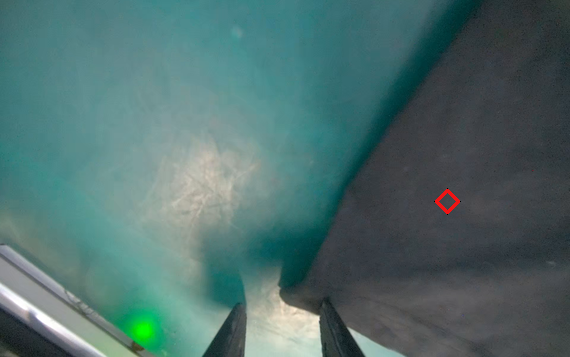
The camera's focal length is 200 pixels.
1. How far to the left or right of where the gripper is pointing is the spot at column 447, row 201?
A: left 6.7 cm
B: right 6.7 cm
B
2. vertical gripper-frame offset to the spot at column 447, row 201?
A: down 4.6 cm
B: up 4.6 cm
B
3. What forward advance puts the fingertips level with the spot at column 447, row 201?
0.6 cm
